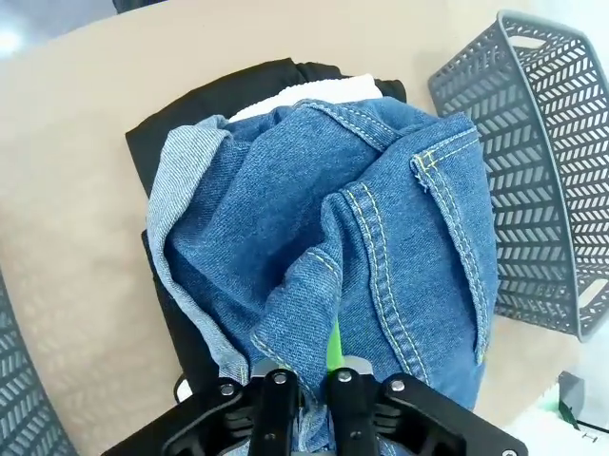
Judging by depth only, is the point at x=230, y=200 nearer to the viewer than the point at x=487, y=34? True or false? true
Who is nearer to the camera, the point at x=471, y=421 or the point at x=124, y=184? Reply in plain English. In the comparison between the point at x=471, y=421 and the point at x=124, y=184, the closer to the camera is the point at x=471, y=421.
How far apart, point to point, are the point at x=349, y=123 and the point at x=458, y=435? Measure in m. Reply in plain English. From the point at x=349, y=123 to the point at x=458, y=435 it is 0.125m.
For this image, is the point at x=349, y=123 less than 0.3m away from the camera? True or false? true
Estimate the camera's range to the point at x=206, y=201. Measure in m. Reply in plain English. The point at x=206, y=201 lies at roughly 0.132m from the camera.
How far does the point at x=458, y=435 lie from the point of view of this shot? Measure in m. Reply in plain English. The depth of the point at x=458, y=435 is 0.072m.
